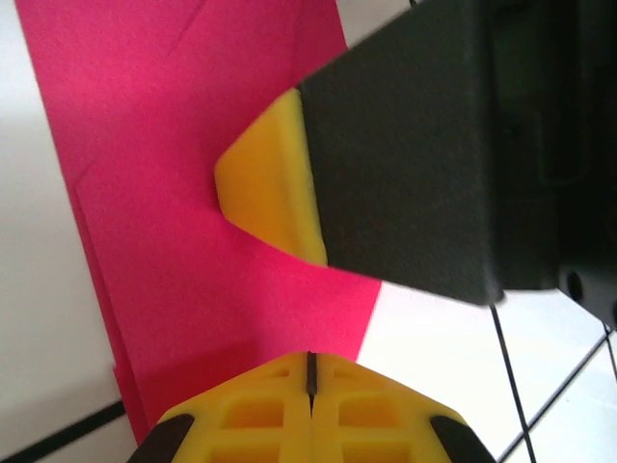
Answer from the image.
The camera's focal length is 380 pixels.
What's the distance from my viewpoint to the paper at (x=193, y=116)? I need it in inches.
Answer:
Estimated at 4.1in.
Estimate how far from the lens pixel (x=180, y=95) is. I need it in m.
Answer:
It's 0.102m away.
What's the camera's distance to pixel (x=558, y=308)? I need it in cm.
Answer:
Roughly 20.0cm from the viewpoint.
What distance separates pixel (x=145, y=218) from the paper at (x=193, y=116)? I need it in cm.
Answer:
I'd say 3.1cm.
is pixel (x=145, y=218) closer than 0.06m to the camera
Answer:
No
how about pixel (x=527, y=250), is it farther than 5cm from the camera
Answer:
Yes
